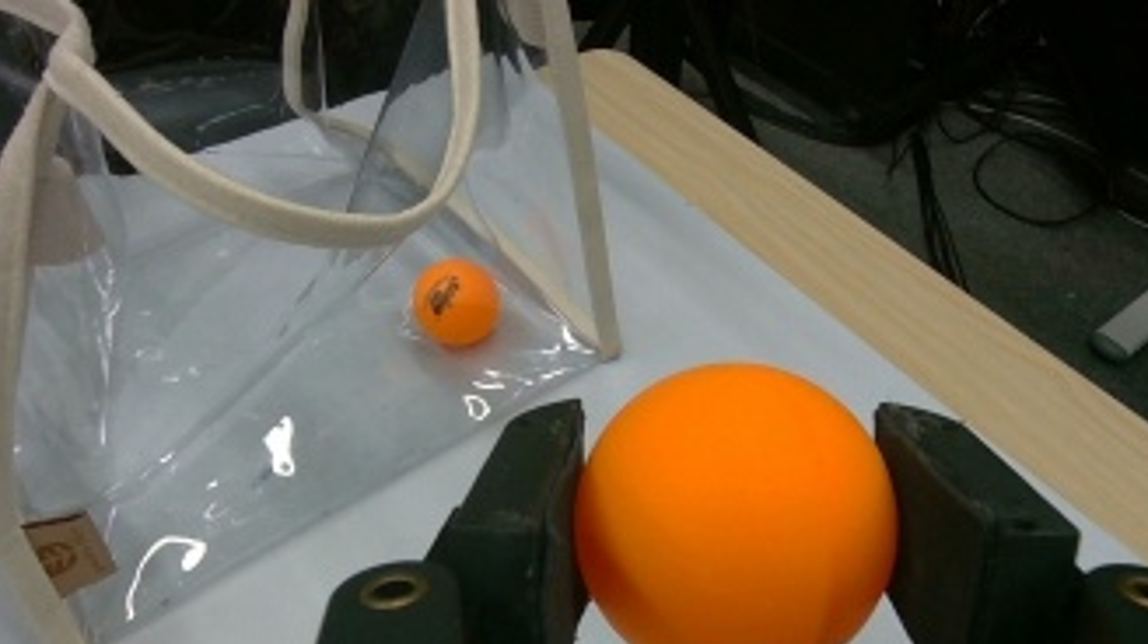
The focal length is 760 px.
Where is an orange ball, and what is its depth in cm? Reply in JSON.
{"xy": [453, 292], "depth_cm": 34.0}
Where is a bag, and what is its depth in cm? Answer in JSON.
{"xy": [190, 379], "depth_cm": 34.5}
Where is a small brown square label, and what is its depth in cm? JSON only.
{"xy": [68, 544], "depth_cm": 25.2}
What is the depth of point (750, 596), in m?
0.077
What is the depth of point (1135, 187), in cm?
153.9
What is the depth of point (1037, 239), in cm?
144.8
